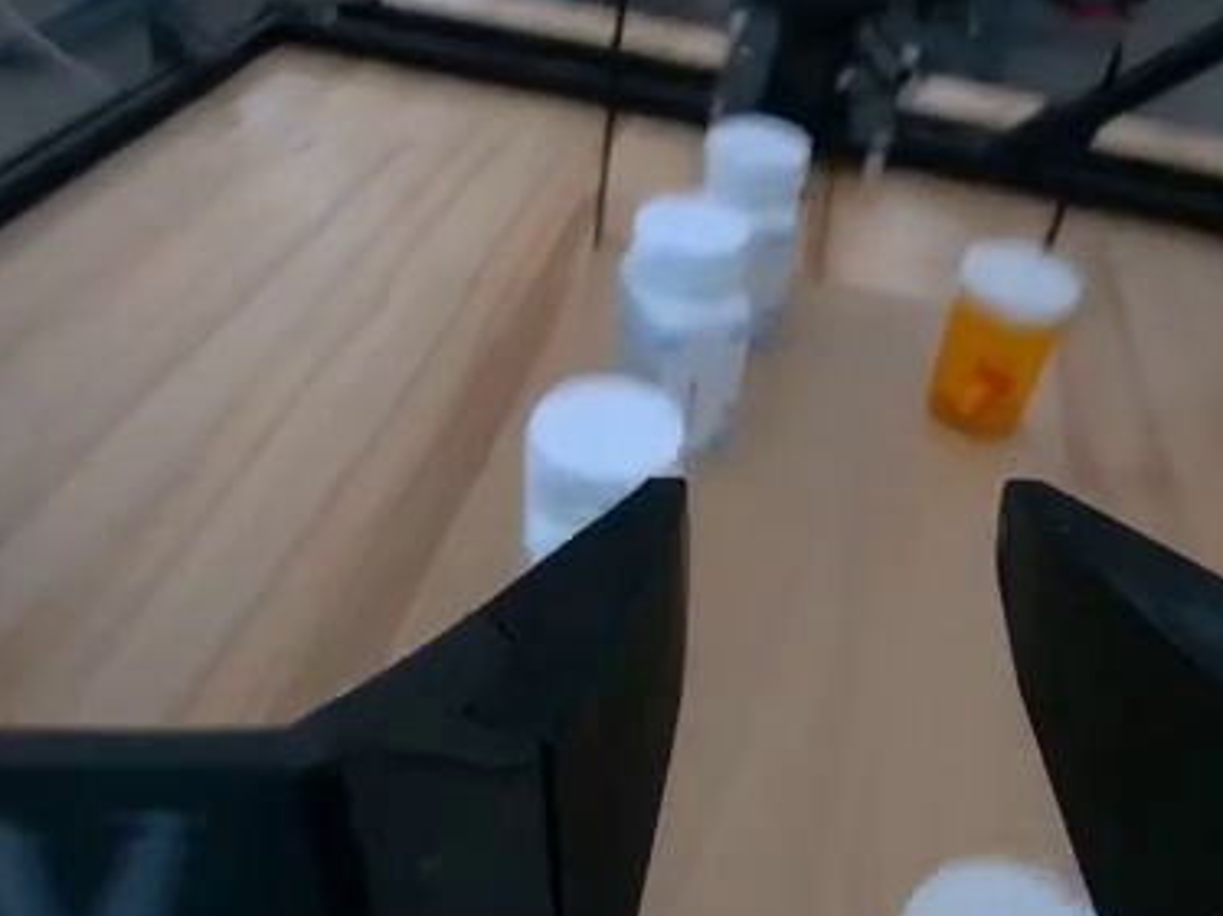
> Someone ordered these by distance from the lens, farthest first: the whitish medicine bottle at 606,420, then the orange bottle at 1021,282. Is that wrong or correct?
wrong
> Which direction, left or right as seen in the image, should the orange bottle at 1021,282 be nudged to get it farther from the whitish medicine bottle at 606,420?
right
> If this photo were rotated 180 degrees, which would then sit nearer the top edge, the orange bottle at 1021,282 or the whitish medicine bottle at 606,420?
the whitish medicine bottle
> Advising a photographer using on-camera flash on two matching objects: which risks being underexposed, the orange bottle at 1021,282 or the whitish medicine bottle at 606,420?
the orange bottle
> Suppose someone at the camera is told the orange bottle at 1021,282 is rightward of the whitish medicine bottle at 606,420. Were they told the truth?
yes
